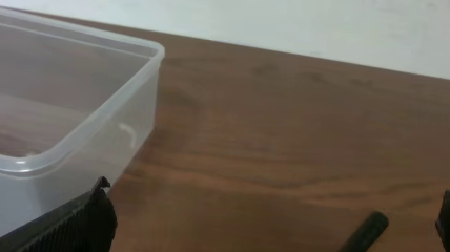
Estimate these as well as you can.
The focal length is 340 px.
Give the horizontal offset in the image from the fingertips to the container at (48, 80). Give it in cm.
25.4 centimetres left
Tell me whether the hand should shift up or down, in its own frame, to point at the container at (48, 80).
down
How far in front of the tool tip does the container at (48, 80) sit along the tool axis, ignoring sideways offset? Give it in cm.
27.8 centimetres
